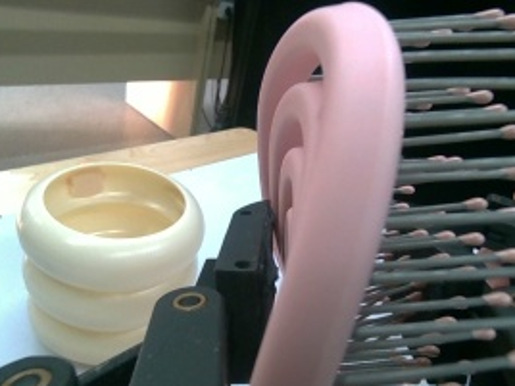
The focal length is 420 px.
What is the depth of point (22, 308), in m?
0.284
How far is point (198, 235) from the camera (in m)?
0.249
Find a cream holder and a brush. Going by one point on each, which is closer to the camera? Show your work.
Cream holder: pixel (110, 219), depth ≈ 28.5 cm
Brush: pixel (331, 352), depth ≈ 5.2 cm
Compare the depths: 5.2 < 28.5
Closer to the camera: brush
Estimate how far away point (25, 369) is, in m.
0.060
